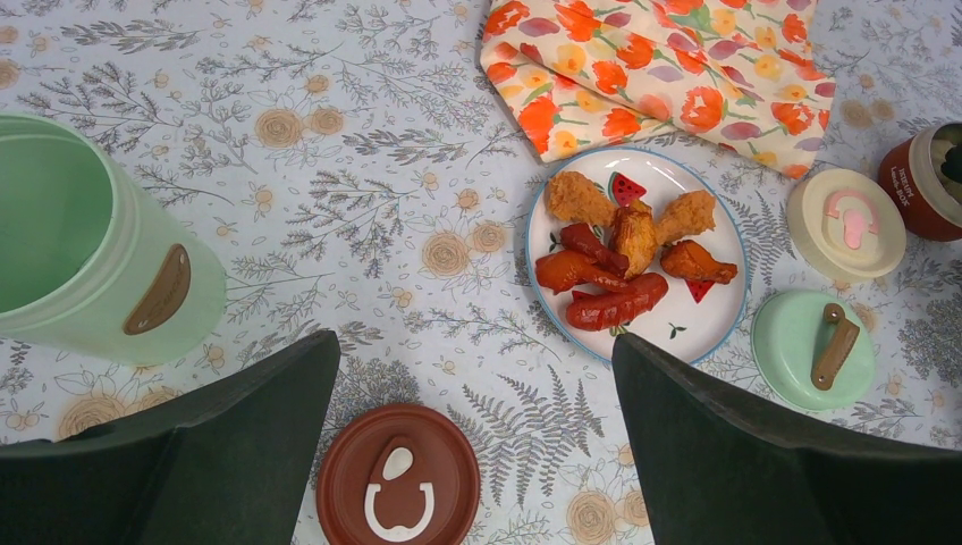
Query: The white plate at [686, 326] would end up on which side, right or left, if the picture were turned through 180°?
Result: left
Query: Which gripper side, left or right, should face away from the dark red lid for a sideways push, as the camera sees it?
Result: right
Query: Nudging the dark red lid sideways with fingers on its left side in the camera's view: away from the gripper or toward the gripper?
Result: toward the gripper
